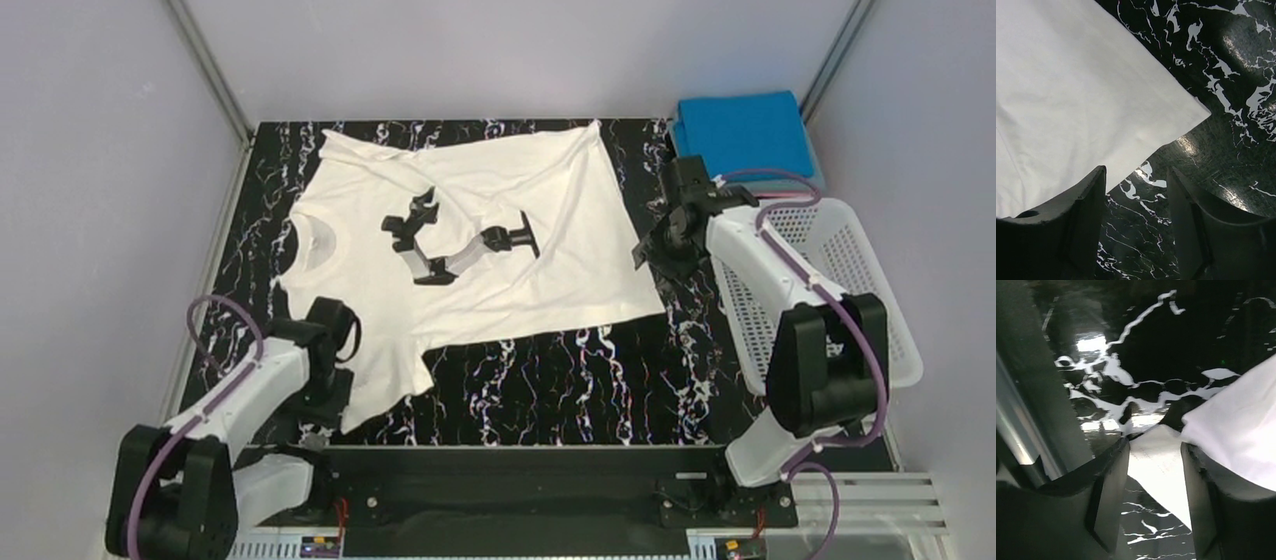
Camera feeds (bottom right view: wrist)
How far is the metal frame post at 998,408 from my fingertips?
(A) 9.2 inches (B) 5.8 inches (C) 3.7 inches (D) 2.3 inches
(C)
